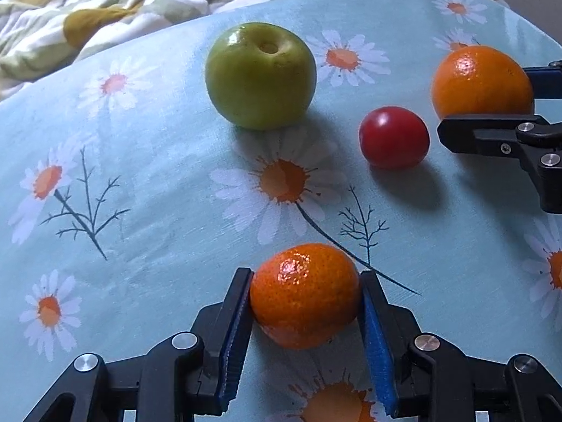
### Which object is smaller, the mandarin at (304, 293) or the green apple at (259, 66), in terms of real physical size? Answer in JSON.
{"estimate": "mandarin"}

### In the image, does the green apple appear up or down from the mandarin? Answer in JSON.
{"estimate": "up"}

